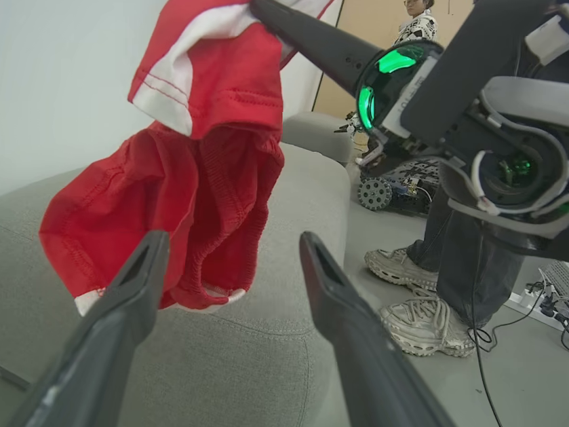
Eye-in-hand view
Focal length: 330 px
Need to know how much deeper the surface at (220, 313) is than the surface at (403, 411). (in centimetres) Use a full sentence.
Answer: Relative to the surface at (403, 411), the surface at (220, 313) is further back by 29.9 cm.
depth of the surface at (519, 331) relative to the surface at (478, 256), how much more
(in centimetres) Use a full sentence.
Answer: Along the optical axis, the surface at (519, 331) is offset behind the surface at (478, 256) by 27.7 cm.
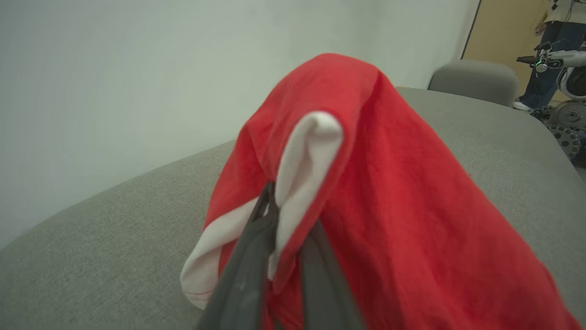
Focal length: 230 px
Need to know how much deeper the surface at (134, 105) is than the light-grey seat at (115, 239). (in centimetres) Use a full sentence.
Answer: Relative to the light-grey seat at (115, 239), the surface at (134, 105) is further back by 13.5 cm.
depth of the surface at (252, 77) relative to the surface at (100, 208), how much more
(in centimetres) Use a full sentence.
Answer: Along the optical axis, the surface at (252, 77) is offset behind the surface at (100, 208) by 22.2 cm.
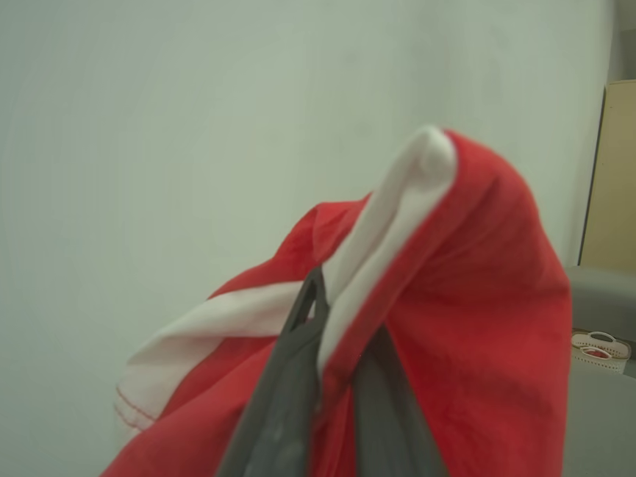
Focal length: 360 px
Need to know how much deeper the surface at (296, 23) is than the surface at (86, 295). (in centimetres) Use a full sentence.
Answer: Relative to the surface at (86, 295), the surface at (296, 23) is further back by 13.5 cm.
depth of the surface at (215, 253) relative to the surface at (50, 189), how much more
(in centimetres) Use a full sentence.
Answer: Along the optical axis, the surface at (215, 253) is offset behind the surface at (50, 189) by 11.8 cm.
